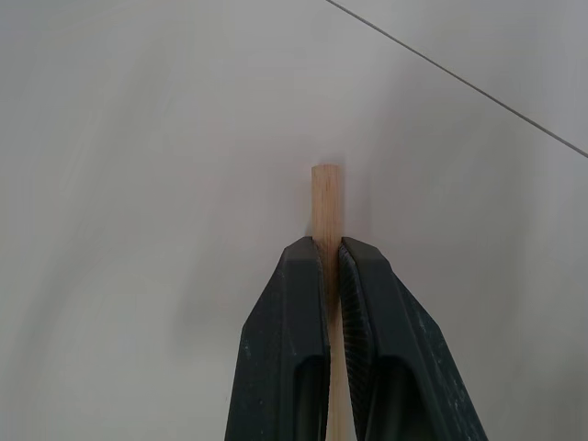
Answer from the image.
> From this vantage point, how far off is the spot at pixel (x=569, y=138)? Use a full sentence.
Seen from the camera, the spot at pixel (x=569, y=138) lies at a depth of 11.7 centimetres.
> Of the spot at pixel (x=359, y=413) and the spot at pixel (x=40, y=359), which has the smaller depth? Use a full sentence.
Of the two, the spot at pixel (x=359, y=413) and the spot at pixel (x=40, y=359), the one nearest the camera is the spot at pixel (x=359, y=413).
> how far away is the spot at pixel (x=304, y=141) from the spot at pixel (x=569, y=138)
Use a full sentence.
Measured in 3D, the distance from the spot at pixel (x=569, y=138) to the spot at pixel (x=304, y=141) is 8.7 centimetres.
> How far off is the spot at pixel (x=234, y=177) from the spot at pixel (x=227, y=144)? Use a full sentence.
Taking depth into account, the spot at pixel (x=227, y=144) and the spot at pixel (x=234, y=177) are 1.1 centimetres apart.
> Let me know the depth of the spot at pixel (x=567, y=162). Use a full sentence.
In camera coordinates, the spot at pixel (x=567, y=162) has a depth of 11.6 centimetres.
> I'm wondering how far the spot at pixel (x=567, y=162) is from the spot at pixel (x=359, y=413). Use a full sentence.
The spot at pixel (x=567, y=162) lies at a distance from the spot at pixel (x=359, y=413) of about 10.7 centimetres.
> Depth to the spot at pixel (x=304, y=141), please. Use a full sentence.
The distance from the camera to the spot at pixel (x=304, y=141) comes out to 11.4 centimetres.
